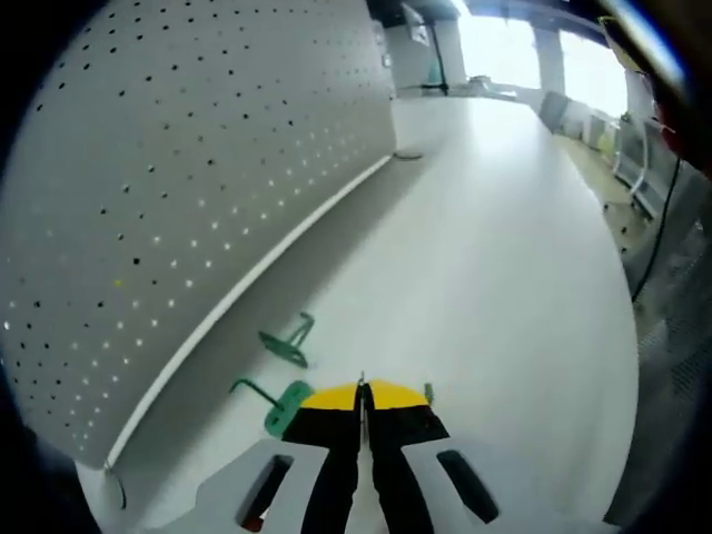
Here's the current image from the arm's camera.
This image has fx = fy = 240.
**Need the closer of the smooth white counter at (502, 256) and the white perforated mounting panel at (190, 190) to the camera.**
The closer one is the white perforated mounting panel.

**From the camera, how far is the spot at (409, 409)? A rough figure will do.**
Roughly 3 in from the viewpoint.

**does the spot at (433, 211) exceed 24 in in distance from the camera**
no

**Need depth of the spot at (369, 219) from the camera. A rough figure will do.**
11 in from the camera.

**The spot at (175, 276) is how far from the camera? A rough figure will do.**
That's 6 in.

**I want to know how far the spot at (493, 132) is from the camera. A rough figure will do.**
Around 19 in.

